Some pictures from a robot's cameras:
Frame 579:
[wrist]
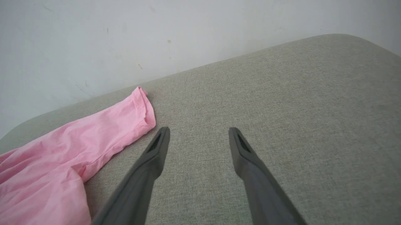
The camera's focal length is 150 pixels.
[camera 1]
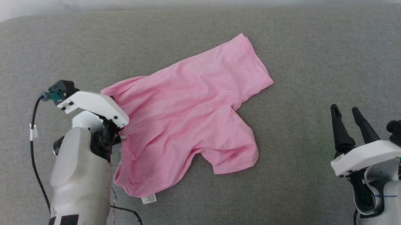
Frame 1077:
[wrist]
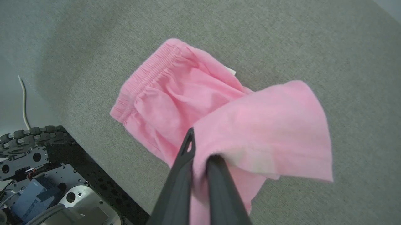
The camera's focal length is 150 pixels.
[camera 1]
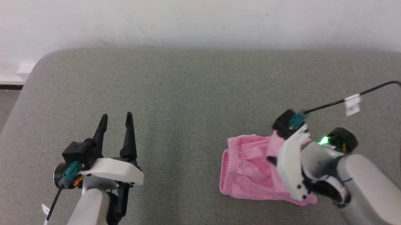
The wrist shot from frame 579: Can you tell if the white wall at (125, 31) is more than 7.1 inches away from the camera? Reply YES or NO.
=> YES
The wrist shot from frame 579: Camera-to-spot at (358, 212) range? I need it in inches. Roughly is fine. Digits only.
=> 5
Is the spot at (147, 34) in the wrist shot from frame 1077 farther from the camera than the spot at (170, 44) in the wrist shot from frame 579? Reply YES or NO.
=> NO
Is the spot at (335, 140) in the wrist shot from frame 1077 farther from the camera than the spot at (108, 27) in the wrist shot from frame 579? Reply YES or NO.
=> NO
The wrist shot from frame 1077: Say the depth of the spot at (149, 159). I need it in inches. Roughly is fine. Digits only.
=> 8
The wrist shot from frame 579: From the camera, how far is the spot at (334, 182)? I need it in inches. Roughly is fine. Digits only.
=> 6
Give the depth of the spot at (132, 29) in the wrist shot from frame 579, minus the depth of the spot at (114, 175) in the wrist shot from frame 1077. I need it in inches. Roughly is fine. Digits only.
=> 9
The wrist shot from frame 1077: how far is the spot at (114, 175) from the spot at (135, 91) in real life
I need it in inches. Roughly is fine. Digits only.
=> 5
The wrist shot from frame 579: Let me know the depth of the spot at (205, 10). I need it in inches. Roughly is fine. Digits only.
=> 16
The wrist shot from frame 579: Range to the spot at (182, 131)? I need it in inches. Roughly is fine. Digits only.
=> 9
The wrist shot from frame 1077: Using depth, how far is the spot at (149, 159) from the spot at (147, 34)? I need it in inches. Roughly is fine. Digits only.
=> 6
